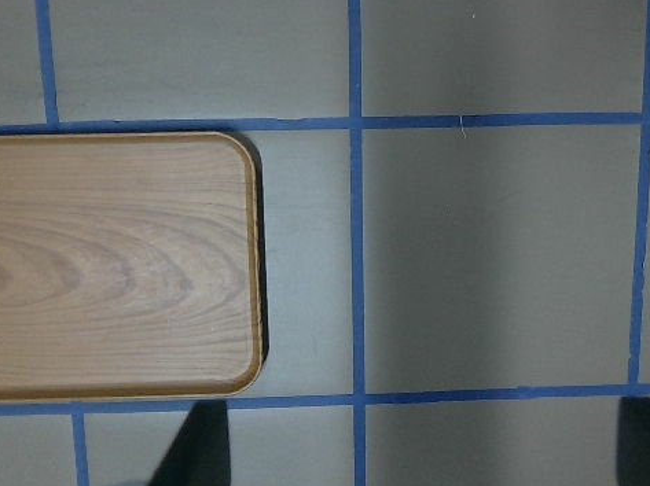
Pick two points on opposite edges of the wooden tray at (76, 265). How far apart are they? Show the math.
Real size ≈ 22.5 cm
Opposite edges: (91, 136), (96, 398)
Apparent size = √((96 - 91)² + (398 - 136)²) = 262 px
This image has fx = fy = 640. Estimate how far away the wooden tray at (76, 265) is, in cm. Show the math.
Distance from the camera = focal length × real size / apparent size = 640 × 22.5 / 262 = 55.0 cm
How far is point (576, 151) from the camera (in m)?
0.533
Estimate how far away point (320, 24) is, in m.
0.509
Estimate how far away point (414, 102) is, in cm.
52.1
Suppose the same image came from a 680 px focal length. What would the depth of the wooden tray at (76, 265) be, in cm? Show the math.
Distance from the camera = focal length × real size / apparent size = 680 × 22.5 / 262 = 58.4 cm
